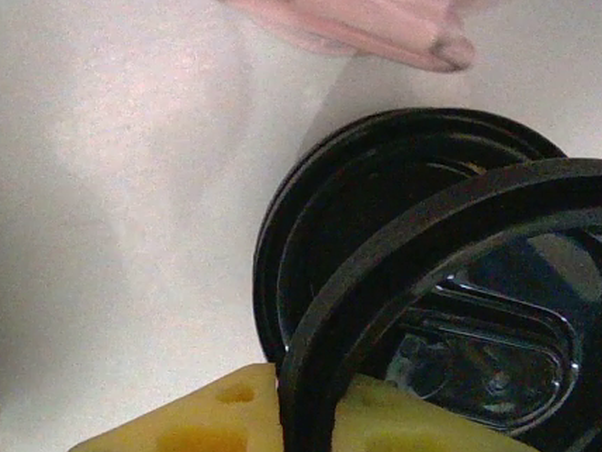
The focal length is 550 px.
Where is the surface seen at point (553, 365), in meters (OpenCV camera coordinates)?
(0.049, 0.027, 0.107)

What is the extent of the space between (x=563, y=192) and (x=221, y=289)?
119 mm

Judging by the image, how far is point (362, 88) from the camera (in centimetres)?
16.6

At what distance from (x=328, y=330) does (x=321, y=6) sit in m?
0.04

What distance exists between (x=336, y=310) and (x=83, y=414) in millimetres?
135

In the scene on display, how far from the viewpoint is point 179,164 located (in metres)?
0.17

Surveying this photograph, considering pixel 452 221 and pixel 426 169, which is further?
pixel 426 169

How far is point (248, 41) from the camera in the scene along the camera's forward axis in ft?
0.53

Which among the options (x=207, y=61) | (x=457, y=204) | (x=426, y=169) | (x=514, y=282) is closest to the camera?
(x=457, y=204)

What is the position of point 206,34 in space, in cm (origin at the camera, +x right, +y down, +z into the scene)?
(-2.8, -5.6, 15.9)

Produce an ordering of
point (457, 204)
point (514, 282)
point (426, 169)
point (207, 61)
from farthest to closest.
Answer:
point (207, 61) → point (426, 169) → point (514, 282) → point (457, 204)

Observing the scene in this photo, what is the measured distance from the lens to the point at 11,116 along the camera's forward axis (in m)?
0.16

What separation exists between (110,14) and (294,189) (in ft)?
0.26

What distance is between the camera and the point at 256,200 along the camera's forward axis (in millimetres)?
171

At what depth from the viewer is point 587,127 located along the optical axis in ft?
0.58

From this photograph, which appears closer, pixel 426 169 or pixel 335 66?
pixel 426 169

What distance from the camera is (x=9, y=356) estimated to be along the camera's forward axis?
6.92 inches

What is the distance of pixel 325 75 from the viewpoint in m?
0.17

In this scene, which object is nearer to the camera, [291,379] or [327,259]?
[291,379]

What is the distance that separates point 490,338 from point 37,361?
141 millimetres

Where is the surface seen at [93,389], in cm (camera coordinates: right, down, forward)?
(-6.7, 5.3, 18.1)

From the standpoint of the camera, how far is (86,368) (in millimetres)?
179

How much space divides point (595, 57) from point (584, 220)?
119 millimetres
